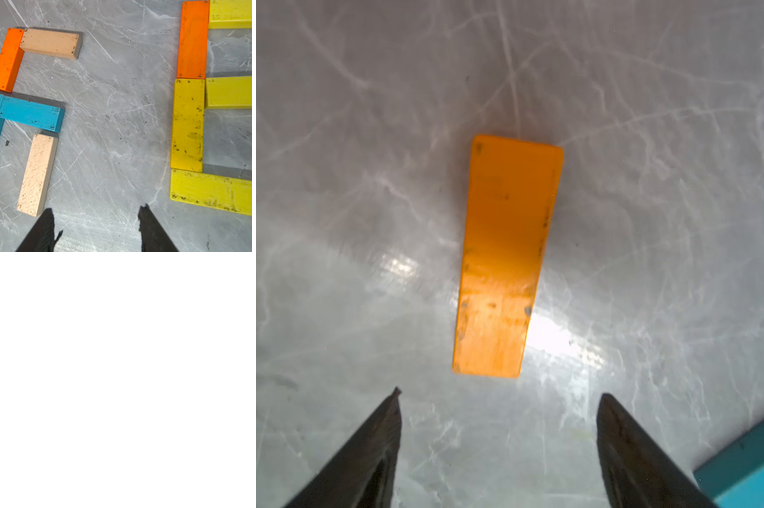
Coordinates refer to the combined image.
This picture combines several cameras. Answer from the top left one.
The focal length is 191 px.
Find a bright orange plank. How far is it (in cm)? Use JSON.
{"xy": [8, 59], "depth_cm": 27.9}
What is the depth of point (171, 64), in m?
0.230
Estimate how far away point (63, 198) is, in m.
0.234
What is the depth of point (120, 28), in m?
0.257
